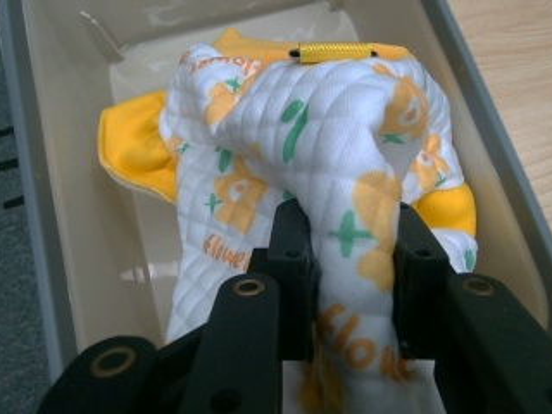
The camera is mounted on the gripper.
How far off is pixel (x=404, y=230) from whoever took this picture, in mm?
87 millimeters
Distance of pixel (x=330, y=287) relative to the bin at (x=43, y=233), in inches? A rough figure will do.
5 inches
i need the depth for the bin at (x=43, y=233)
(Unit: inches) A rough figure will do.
6 inches
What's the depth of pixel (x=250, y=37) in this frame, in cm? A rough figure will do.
26 centimeters
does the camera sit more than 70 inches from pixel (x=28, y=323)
No
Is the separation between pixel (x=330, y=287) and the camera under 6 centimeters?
No
